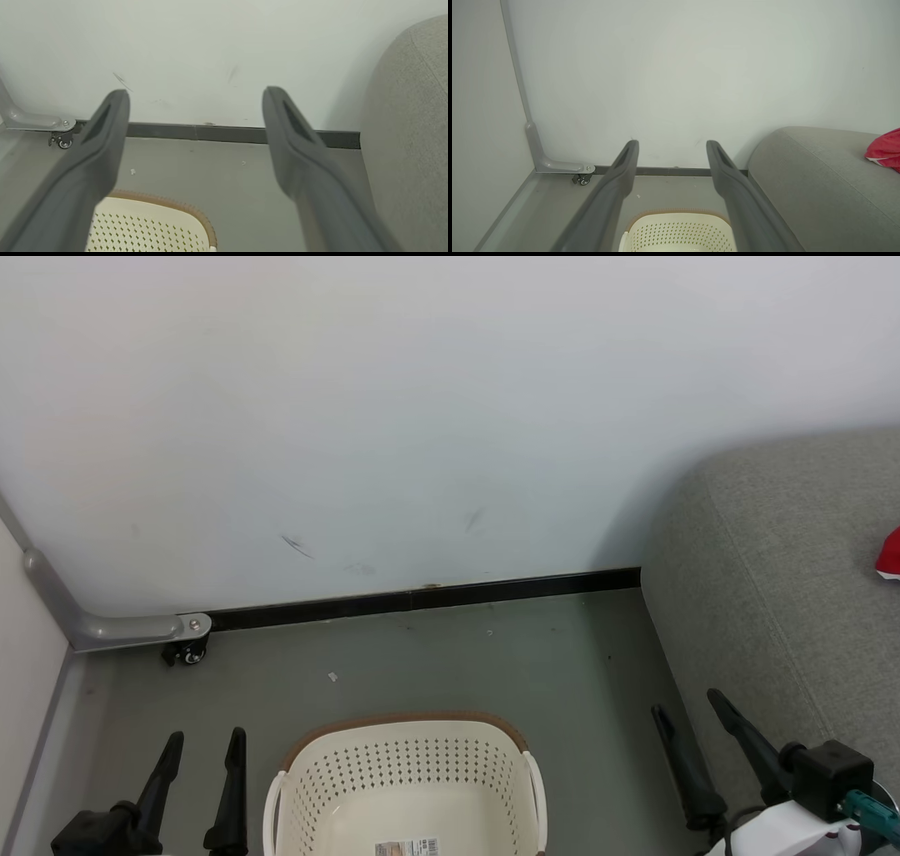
Point <415, 187> or the basket at <151, 245>, farther from camera? Answer in a sentence. That would be the basket at <151, 245>.
Depth order question: does point <394, 126> come after point <428, 124> going away from the camera? yes
What's the distance between the basket at <151, 245> and point <112, 226> in centimeters? Tell me briefly. Approximately 7.0 centimeters.
How far would I have to move to get from point <422, 109> to point <428, 124> in a straight line in centimeters? Tell me briefly. Just about 2.3 centimeters.
What's the z-distance of point <410, 236> from the camera in centimeters? Tell me briefly. Looks like 36.8 centimeters.
What is the distance between the camera and point <45, 100> in centimeters? Tell me briefly. 79.5 centimeters from the camera.
